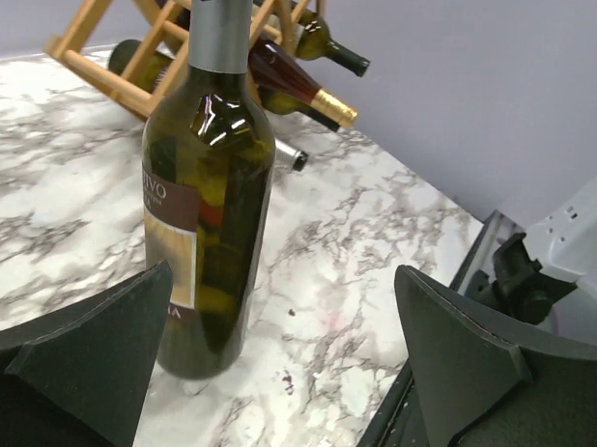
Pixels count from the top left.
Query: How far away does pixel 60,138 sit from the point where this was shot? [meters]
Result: roughly 0.501m
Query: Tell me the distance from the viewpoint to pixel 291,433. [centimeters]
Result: roughly 35.9cm
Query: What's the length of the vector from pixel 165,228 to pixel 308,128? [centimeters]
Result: roughly 56.7cm
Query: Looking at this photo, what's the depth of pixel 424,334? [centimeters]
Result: roughly 11.5cm
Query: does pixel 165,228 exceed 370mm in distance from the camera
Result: nope
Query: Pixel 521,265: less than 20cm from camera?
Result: nope
